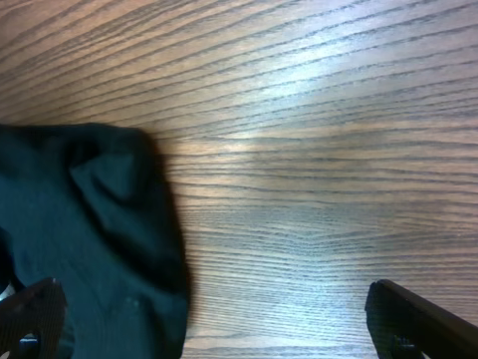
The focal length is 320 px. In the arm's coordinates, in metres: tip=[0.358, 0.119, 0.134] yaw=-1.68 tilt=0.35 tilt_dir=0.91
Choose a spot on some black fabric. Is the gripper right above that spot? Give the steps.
Black fabric: at (37, 202)
Going straight down, the gripper lands at: (276, 179)
Error right in the picture ≈ -0.178 m
Error up in the picture ≈ -0.024 m
Picture right, in the arm's axes = (cos(yaw), sin(yaw)) = (cos(-1.68), sin(-1.68)) = (-0.109, -0.994)
Picture up, in the arm's axes = (-sin(yaw), cos(yaw)) = (0.994, -0.109)
Move = error right · picture right + error up · picture up = -0.178 · (-0.109, -0.994) + (-0.024) · (0.994, -0.109) = (-0.004, 0.180) m
New position = tip + move = (0.358, 0.119) + (-0.004, 0.180) = (0.354, 0.299) m
Length of the move = √((-0.004)² + 0.180²) = 0.180 m
Lined up (within 0.02 m)? 0.180 ≥ 0.02, so no
